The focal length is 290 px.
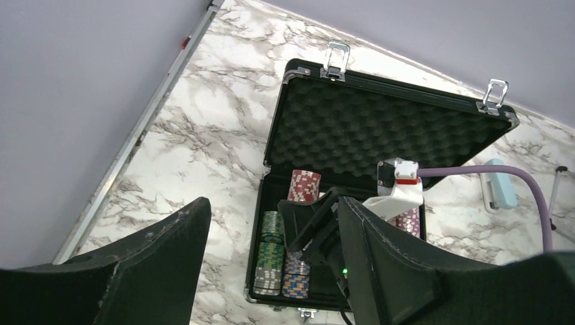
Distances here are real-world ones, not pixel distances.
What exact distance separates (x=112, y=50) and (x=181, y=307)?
43.7 cm

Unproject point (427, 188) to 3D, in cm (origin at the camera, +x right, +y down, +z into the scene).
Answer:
(24.9, 4.7, 51.9)

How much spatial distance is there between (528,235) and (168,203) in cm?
69.4

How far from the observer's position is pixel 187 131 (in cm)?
53.1

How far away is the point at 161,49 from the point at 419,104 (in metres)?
0.461

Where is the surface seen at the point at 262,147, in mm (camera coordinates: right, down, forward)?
(-47, -28, 545)

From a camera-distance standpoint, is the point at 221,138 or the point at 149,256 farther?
the point at 221,138

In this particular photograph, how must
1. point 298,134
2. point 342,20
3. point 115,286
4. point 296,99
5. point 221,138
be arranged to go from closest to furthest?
1. point 115,286
2. point 296,99
3. point 298,134
4. point 221,138
5. point 342,20

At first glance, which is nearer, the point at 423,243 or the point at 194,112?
the point at 423,243

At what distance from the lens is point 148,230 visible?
3.88 inches

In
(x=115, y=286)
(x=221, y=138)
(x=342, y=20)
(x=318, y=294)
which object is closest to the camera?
(x=115, y=286)

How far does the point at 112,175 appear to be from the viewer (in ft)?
1.597

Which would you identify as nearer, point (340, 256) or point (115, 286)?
point (115, 286)

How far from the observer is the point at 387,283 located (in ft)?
0.254

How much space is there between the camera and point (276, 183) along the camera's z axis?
0.507 metres

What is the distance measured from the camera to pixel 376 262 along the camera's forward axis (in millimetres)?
88

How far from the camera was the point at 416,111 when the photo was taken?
36.7 centimetres

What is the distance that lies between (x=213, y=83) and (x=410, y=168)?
16.62 inches

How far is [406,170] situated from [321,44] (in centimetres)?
46.1

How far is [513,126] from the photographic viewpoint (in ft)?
1.189

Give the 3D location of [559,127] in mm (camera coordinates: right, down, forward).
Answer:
(655, -83, 695)

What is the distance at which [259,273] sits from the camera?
17.00 inches

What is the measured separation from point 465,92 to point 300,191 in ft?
1.744
